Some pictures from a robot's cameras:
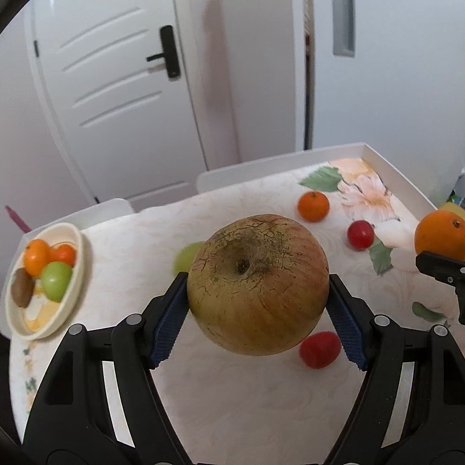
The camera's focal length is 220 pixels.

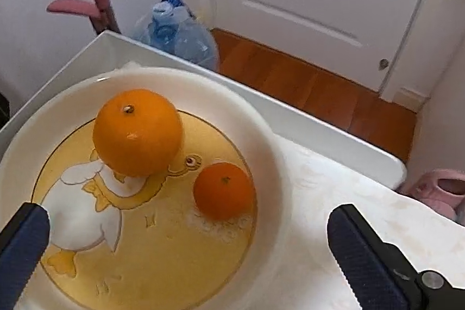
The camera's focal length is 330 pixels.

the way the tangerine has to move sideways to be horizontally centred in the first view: left.
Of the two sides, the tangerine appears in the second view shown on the left.
